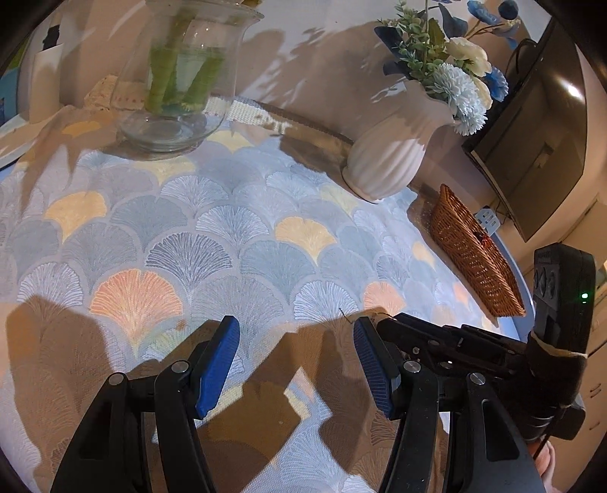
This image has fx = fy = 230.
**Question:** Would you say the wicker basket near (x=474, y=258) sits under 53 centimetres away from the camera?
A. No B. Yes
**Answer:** B.

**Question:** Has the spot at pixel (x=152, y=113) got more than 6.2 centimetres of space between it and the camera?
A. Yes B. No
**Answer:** A.

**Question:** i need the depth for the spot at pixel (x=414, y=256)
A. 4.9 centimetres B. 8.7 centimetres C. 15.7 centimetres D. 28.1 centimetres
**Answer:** D.

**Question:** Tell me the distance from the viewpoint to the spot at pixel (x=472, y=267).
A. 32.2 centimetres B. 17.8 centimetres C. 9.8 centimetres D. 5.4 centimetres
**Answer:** A.

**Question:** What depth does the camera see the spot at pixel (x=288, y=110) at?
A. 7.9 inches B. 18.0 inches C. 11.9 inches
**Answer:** C.

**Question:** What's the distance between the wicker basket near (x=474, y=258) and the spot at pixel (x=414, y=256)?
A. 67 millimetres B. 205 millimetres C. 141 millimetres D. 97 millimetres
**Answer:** C.

